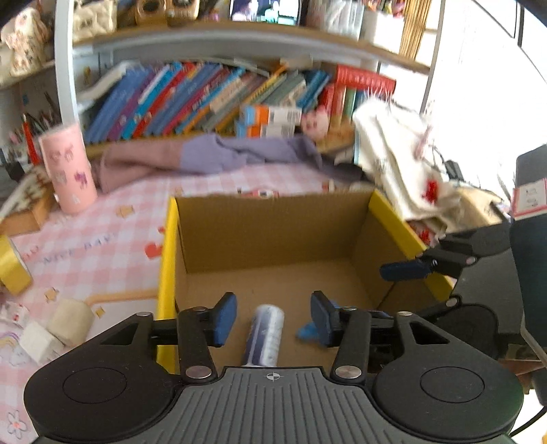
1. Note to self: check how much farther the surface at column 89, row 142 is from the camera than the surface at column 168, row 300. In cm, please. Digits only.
35.3
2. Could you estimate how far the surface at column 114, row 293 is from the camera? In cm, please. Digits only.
27.2
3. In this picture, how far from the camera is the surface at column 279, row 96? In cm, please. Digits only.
58.2
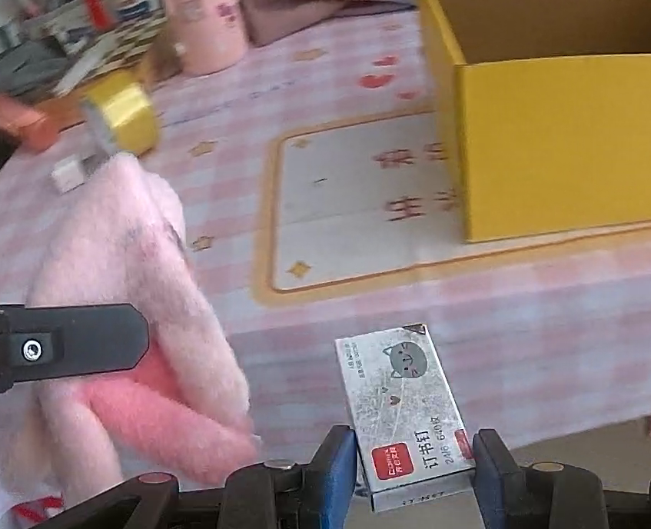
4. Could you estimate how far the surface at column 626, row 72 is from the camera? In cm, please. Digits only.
25.5
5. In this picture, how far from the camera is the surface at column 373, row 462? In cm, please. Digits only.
12.8
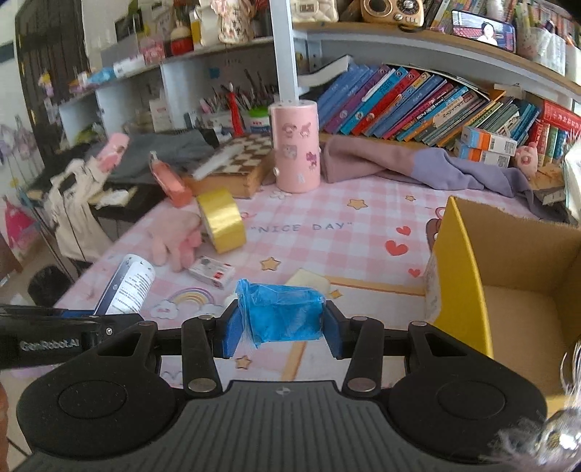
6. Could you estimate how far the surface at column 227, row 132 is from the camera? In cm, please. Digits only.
78.0
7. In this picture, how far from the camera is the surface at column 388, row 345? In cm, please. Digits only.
7.9
